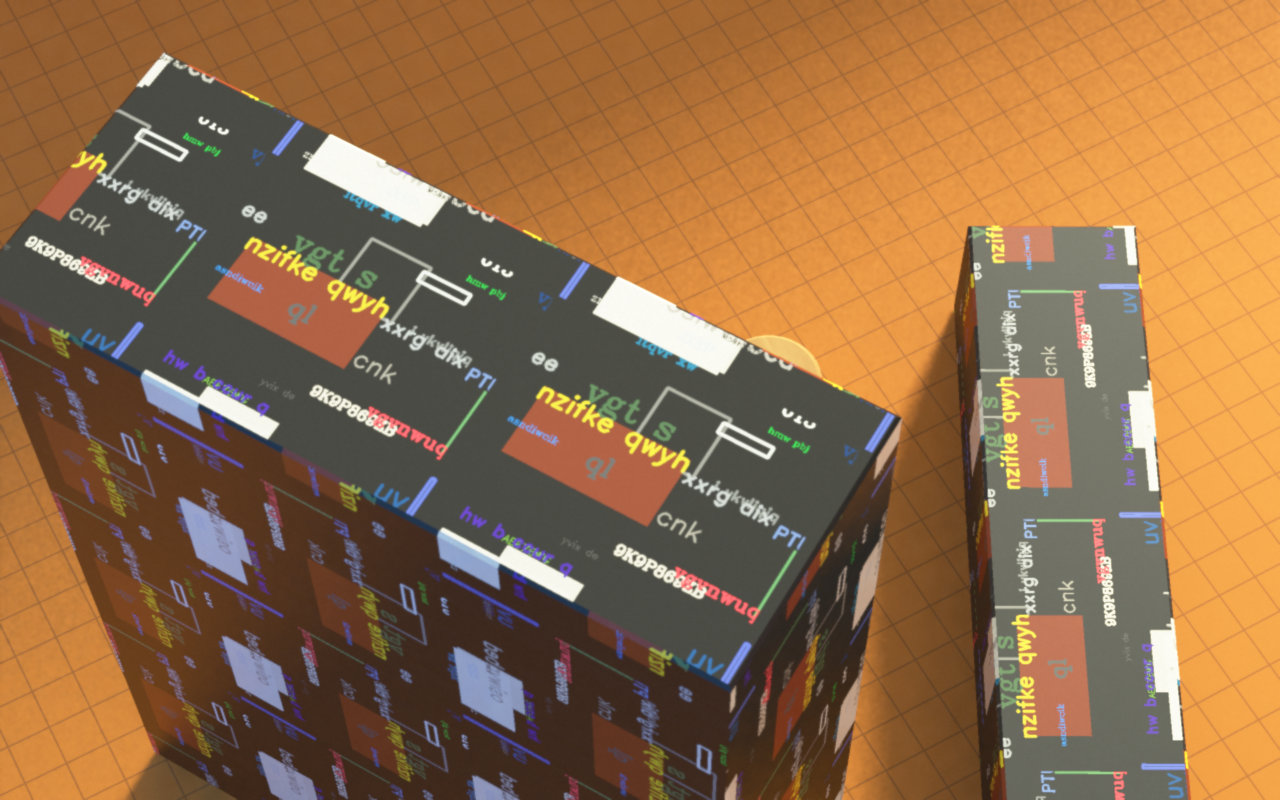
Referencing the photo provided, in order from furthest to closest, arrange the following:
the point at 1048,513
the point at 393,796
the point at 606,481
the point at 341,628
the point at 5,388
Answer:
the point at 5,388
the point at 1048,513
the point at 393,796
the point at 341,628
the point at 606,481

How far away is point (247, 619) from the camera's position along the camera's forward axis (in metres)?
0.55

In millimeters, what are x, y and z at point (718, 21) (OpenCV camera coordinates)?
(22, -105, 775)

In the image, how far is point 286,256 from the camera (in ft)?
1.60

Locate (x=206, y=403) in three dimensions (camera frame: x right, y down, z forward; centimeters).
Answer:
(-7.4, 0.1, 47.3)

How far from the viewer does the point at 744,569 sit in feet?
1.50

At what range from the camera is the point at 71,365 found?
1.606ft

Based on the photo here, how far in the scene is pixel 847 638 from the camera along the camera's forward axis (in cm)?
52.6

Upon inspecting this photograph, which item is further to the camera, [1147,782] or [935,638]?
[935,638]

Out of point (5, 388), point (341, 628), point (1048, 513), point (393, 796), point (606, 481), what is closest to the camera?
point (606, 481)

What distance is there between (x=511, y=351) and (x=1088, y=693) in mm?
210

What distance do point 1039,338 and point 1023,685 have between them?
0.09 meters

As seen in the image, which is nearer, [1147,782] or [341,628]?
[341,628]

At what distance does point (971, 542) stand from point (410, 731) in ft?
0.61

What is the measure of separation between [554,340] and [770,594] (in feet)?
0.20

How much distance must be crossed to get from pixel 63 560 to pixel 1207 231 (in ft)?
1.01

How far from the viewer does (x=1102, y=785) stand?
620 millimetres

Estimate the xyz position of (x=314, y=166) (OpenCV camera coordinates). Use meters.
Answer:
(-0.058, -0.042, 0.497)

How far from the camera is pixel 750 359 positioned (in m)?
0.48

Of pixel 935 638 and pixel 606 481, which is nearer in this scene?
pixel 606 481

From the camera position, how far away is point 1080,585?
25.36 inches

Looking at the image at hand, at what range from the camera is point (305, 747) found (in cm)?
59.7

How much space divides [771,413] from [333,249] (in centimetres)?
8.3
